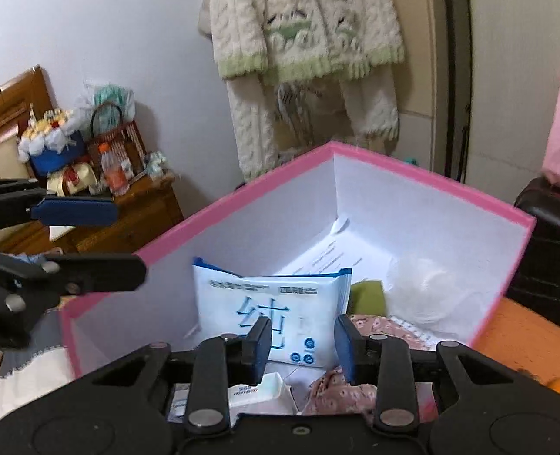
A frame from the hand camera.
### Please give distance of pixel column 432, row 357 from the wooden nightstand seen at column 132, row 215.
104.8 centimeters

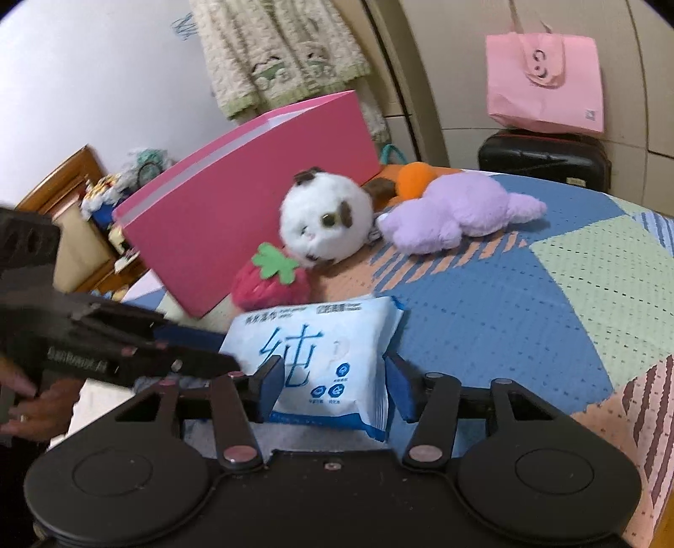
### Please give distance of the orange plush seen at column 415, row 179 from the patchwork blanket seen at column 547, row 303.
16.0 centimeters

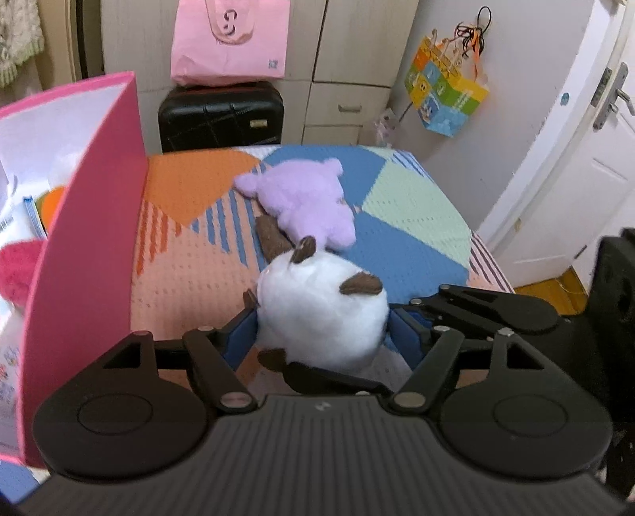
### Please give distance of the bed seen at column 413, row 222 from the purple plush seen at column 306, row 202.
12.3 centimeters

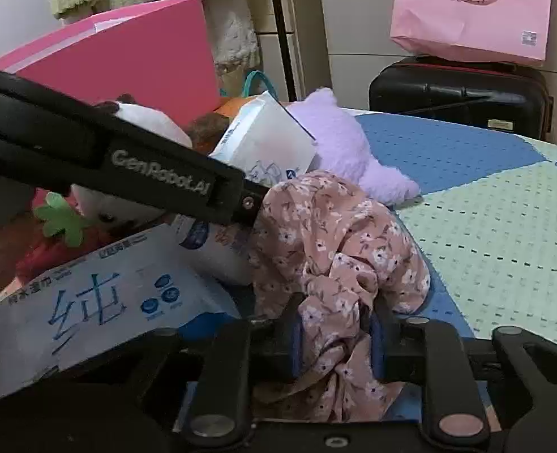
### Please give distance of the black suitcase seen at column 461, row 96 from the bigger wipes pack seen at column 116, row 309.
71.5 centimeters

